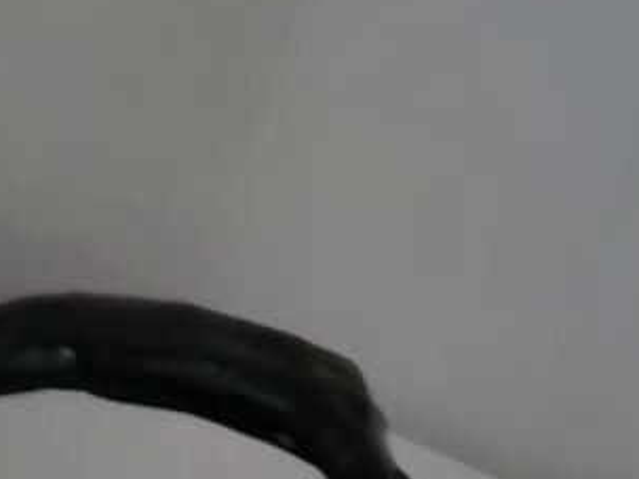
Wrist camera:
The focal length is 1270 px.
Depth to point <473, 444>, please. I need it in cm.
Approximately 49.4 cm
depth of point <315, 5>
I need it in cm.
Approximately 44.5 cm
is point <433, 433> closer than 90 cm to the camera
Yes
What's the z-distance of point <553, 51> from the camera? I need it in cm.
Approximately 43.6 cm
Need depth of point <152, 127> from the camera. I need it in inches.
Approximately 18.6 in
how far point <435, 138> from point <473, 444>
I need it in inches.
Approximately 4.7 in
